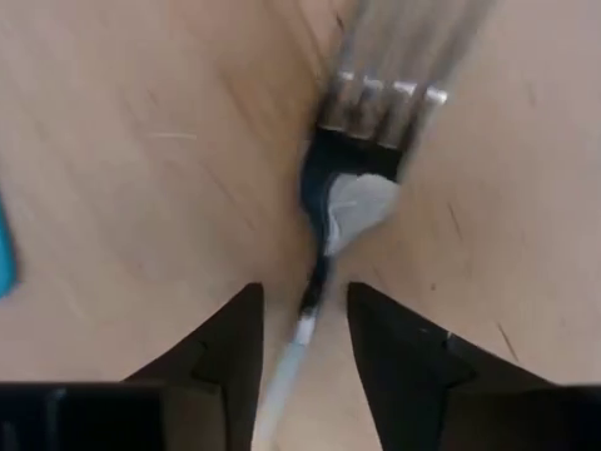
**Question:** How far from the camera would you say the silver-tined fork seen at <385, 93> is? (Unit: centimetres)
**Answer:** 9.2

**Question:** Tell me the distance between the camera and the point at <566, 253>. (Unit: centimetres)
**Answer:** 10.4

**Question:** camera to the point at <197, 159> distance pls
(Unit: centimetres)
**Answer:** 9.5

**Question:** How far is the point at <266, 283> from me, looking through this camera? (Unit: centimetres)
**Answer:** 10.4

